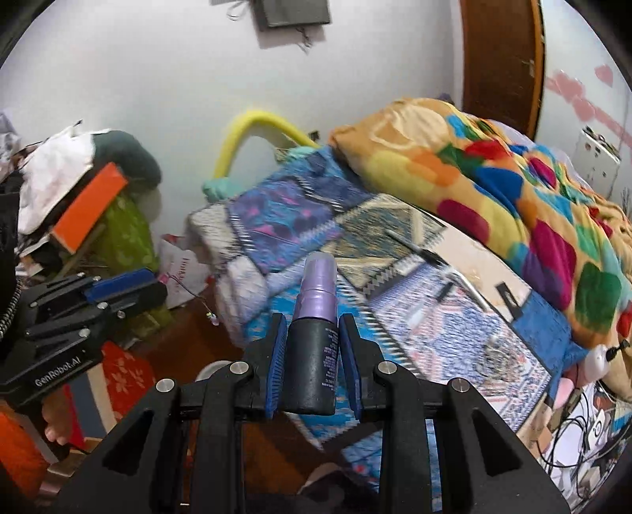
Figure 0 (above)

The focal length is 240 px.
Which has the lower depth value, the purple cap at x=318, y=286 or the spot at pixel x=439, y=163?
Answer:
the purple cap at x=318, y=286
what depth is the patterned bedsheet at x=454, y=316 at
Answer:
around 33 centimetres
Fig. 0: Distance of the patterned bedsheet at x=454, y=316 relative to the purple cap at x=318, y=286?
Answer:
around 31 centimetres
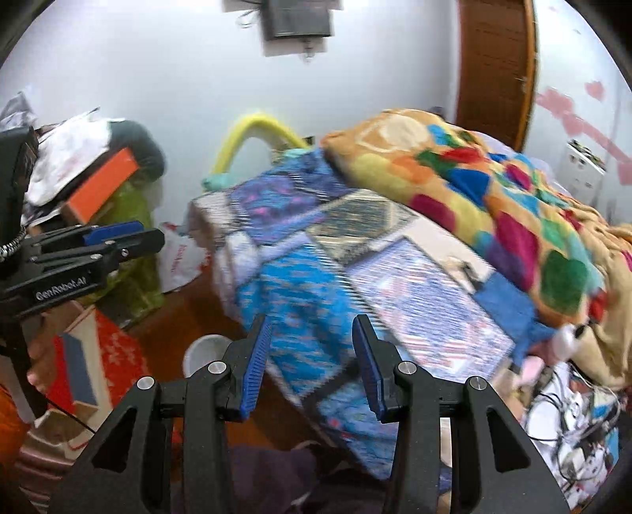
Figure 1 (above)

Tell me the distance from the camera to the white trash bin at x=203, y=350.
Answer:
around 70 centimetres
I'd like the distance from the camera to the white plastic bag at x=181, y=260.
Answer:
around 103 centimetres
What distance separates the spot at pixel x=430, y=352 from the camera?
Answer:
around 33 centimetres
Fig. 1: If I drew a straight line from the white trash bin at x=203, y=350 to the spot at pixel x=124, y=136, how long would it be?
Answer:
around 80 centimetres
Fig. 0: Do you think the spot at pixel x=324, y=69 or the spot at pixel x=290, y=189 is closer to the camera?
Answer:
the spot at pixel x=290, y=189
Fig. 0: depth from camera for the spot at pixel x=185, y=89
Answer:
around 77 centimetres
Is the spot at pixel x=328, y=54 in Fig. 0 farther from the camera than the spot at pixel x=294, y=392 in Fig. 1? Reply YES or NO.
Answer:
YES
